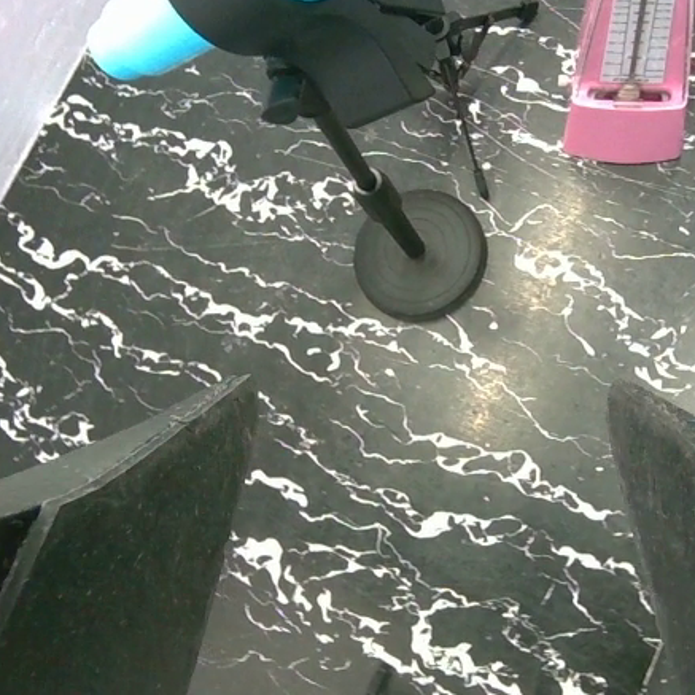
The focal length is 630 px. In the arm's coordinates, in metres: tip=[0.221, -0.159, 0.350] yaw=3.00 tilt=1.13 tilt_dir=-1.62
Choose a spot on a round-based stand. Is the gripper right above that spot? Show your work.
Round-based stand: pixel (427, 288)
Spot straight below the gripper: (517, 451)
Error right in the image: about -0.067 m
Error up in the image: about 0.125 m
Image right, in the arm's axes = (cos(yaw), sin(yaw)) = (cos(3.00), sin(3.00)) = (-0.990, 0.141)
Image up, in the arm's axes = (-sin(yaw), cos(yaw)) = (-0.141, -0.990)
Move = error right * image right + error up * image up = -0.067 * (-0.990, 0.141) + 0.125 * (-0.141, -0.990) = (0.049, -0.133) m
Target = tip + move = (0.221, -0.159) + (0.049, -0.133) = (0.270, -0.292) m
Length of the move = sqrt(0.049^2 + (-0.133)^2) = 0.142 m
Lined up (within 0.02 m)? 0.142 >= 0.02, so no
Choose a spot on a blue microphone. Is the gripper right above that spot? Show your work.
Blue microphone: pixel (140, 38)
Spot straight below the gripper: (517, 451)
Error right in the image: about -0.119 m
Error up in the image: about 0.140 m
Image right, in the arm's axes = (cos(yaw), sin(yaw)) = (cos(3.00), sin(3.00)) = (-0.990, 0.141)
Image up, in the arm's axes = (-sin(yaw), cos(yaw)) = (-0.141, -0.990)
Move = error right * image right + error up * image up = -0.119 * (-0.990, 0.141) + 0.140 * (-0.141, -0.990) = (0.098, -0.155) m
Target = tip + move = (0.221, -0.159) + (0.098, -0.155) = (0.319, -0.314) m
Length of the move = sqrt(0.098^2 + (-0.155)^2) = 0.183 m
Lined up (within 0.02 m)? 0.183 >= 0.02, so no
